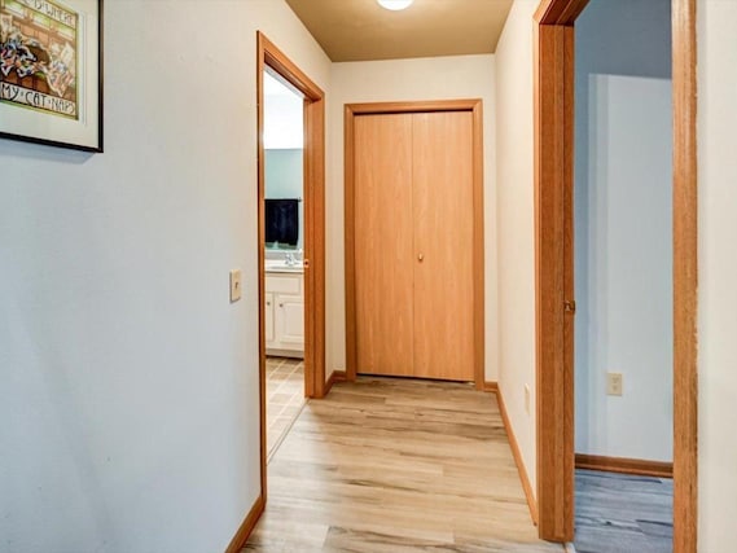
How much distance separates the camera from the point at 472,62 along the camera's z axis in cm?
317

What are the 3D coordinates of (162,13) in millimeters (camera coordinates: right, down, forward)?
(-572, -731, 1234)

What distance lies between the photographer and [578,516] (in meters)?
1.84

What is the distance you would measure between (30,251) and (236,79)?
3.63ft

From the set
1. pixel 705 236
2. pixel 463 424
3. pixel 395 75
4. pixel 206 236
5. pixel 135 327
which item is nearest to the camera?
pixel 705 236

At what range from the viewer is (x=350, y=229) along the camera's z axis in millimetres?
3396

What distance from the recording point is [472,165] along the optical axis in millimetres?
3281

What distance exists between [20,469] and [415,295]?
280cm

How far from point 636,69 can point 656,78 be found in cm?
10

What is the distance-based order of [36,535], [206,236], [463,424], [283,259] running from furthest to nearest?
[283,259] → [463,424] → [206,236] → [36,535]

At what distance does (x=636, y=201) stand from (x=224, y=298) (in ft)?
6.28

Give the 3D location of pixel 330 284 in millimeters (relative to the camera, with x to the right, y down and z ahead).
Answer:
(-286, 60, 3382)

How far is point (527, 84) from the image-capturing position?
1.89 metres

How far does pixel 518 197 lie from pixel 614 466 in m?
1.42

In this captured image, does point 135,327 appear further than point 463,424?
No

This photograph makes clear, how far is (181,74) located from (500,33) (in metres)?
2.19

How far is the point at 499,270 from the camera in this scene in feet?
10.1

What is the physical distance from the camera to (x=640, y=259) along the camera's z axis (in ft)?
6.89

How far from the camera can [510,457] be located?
7.57ft

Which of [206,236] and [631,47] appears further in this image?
[631,47]

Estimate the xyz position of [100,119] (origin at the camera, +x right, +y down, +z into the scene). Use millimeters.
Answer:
(-594, -348, 986)

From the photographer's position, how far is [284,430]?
265 centimetres

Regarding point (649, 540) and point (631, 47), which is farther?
point (631, 47)
